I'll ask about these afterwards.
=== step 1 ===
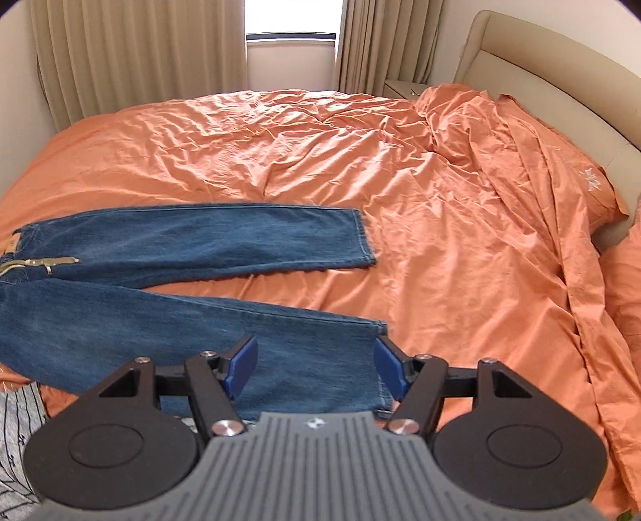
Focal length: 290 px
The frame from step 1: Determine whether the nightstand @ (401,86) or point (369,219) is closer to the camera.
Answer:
Point (369,219).
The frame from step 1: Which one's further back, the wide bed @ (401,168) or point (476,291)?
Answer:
The wide bed @ (401,168).
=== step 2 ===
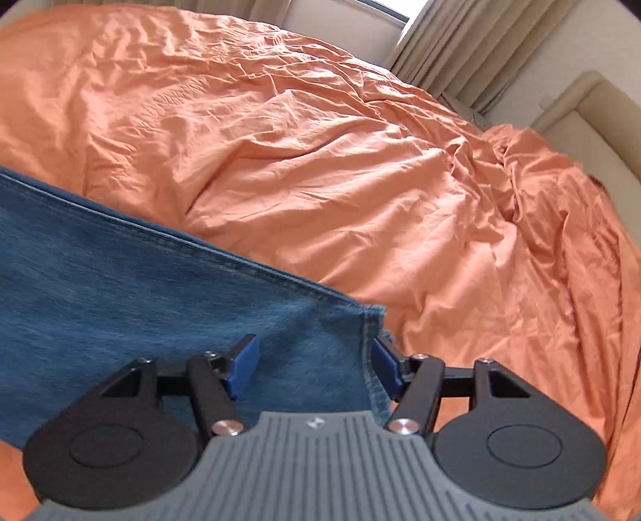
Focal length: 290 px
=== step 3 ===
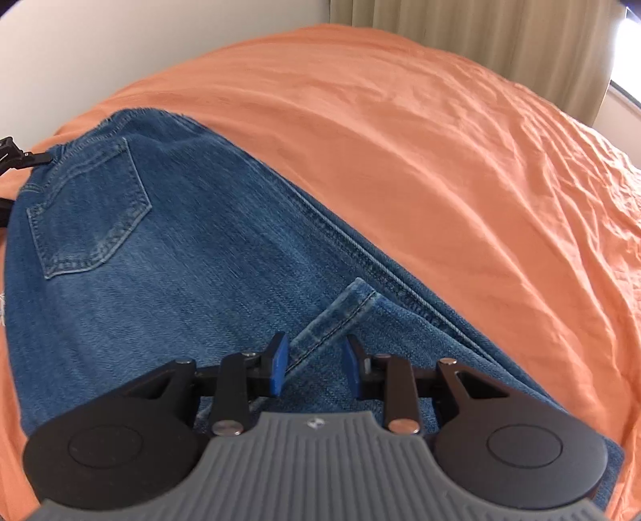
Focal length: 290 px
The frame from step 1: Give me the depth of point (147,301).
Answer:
46.0 centimeters.
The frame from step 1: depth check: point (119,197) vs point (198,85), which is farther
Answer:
Point (198,85).
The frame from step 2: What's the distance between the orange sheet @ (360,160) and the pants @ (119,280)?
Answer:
33.1 centimeters.
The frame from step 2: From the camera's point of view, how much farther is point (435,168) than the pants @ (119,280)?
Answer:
27.5 centimeters.
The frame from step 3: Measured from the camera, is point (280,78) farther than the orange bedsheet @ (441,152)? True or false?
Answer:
True.
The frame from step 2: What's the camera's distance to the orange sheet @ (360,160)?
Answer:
39.4 centimeters.
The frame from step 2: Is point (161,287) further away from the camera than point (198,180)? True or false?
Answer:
False.
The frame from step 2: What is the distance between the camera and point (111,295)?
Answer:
18.4 centimeters.
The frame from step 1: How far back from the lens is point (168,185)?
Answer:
68.4 centimeters.
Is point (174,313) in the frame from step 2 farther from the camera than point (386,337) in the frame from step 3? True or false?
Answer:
True.
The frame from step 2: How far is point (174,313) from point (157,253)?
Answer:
5.3 centimeters.
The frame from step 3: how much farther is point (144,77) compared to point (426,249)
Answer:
55.5 centimeters.
